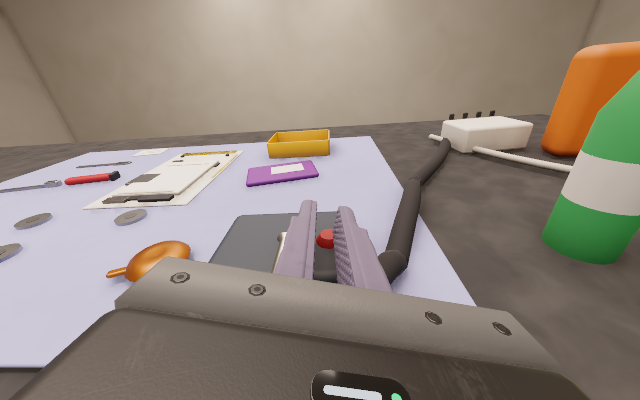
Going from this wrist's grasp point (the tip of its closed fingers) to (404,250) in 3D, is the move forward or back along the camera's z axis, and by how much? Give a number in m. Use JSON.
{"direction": "forward", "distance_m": 0.026}

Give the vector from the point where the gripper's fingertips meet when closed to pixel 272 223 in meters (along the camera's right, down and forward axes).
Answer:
(-0.047, 0.008, 0.033)

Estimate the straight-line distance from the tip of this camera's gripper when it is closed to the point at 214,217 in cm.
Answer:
18.5

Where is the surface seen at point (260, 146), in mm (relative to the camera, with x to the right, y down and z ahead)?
(-150, -135, 600)

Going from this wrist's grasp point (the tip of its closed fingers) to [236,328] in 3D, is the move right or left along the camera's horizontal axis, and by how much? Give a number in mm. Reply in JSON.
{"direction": "left", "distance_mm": 22}

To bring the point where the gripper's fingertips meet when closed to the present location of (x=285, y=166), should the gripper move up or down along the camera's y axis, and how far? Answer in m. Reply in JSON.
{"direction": "up", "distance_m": 0.074}

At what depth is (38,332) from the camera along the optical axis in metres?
0.18

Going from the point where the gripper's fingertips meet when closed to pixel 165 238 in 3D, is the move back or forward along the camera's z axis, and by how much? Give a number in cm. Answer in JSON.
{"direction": "forward", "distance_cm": 8.7}

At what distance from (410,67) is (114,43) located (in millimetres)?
2482

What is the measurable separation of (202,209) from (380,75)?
83.69 inches

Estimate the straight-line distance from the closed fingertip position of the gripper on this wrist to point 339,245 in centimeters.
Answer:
4.2

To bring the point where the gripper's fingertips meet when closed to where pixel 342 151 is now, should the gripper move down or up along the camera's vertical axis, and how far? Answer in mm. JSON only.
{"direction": "up", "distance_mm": 119}

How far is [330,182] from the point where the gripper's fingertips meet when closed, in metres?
0.20

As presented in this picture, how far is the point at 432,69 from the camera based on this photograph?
2.00m

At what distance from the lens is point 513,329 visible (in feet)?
0.23

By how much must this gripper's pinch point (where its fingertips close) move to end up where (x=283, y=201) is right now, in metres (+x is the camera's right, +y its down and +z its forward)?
(-0.055, -0.011, 0.147)

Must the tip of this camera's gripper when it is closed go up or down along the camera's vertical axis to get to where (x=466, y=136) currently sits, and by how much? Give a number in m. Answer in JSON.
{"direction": "up", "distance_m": 0.133}

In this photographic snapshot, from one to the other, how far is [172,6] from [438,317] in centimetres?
264.0

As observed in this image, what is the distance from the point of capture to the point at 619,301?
17.4 cm

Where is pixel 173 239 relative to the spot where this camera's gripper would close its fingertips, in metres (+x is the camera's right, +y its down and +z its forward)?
(-0.169, 0.031, 0.084)
